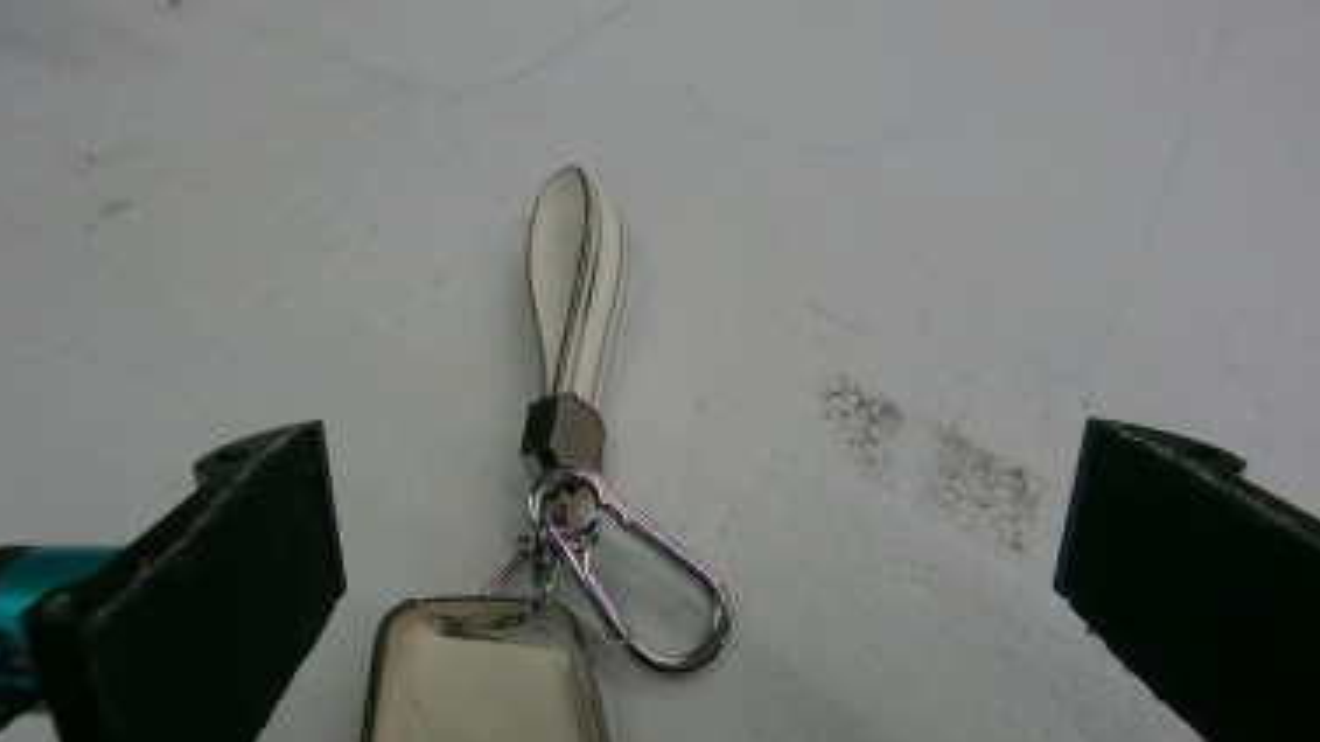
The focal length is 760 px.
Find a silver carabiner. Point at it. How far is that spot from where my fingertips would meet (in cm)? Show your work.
Where the fingertips would meet: pixel (675, 463), depth ≈ 11.2 cm
Silver carabiner: pixel (568, 540), depth ≈ 14.1 cm
Forward = object depth - fingertip depth = 14.1 - 11.2 = 2.9 cm
Right of the fingertips ≈ -1.7 cm
Down from the fingertips ≈ 1.6 cm
Total distance = √(forward² + right² + down²) = √(2.9² + (-1.7)² + 1.6²) = 3.7 cm
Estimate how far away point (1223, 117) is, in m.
0.242
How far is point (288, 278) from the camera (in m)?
0.205
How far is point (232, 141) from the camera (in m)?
0.248
